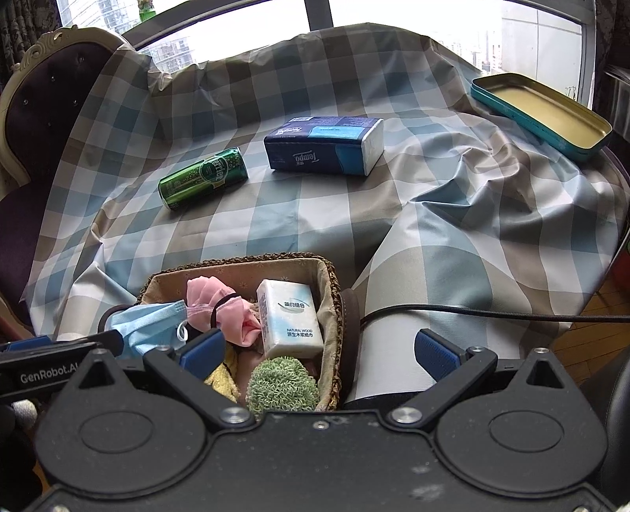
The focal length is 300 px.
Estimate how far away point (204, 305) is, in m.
0.270
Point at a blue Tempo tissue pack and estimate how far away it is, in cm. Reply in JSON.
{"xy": [325, 146], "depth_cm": 38.8}
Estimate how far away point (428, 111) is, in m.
0.566
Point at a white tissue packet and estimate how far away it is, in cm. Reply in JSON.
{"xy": [289, 317], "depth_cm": 27.0}
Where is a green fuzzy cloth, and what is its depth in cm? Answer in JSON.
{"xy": [281, 387], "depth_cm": 21.8}
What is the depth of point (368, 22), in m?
0.563
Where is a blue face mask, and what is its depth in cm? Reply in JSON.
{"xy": [146, 327], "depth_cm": 22.5}
